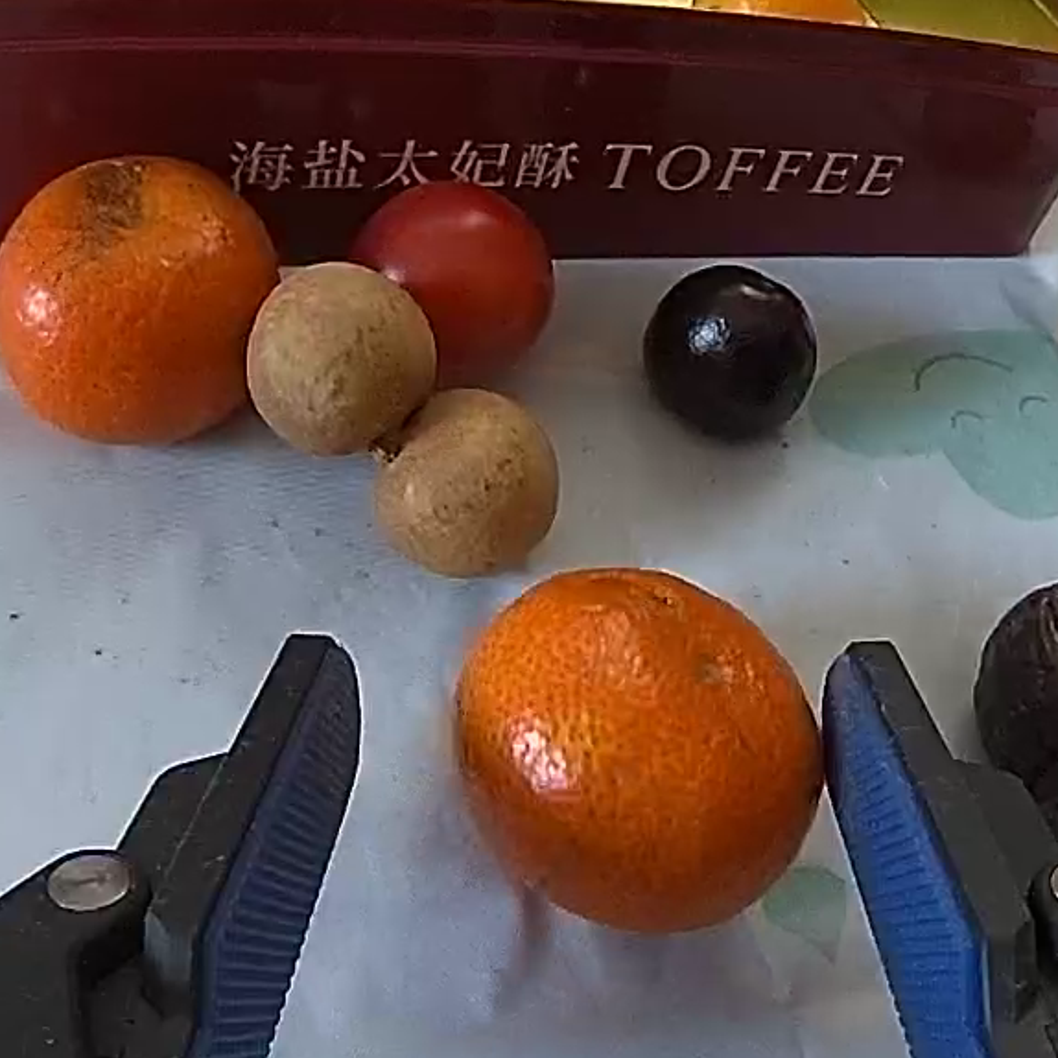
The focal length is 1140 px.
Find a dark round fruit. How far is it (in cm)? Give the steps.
Pixel: (728, 349)
Edge pixels: (653, 314), (806, 391)
Size in the image = √((806 − 653)² + (391 − 314)²) = 171 px
True size ≈ 2.7 cm
Distance from the camera = focal length × true size ÷ size in the image = 1140 × 2.7 ÷ 171 = 18.0 cm
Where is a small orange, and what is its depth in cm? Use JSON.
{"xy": [636, 740], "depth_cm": 10.5}
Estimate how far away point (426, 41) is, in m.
0.164
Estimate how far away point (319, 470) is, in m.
0.160
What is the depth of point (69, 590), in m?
0.137
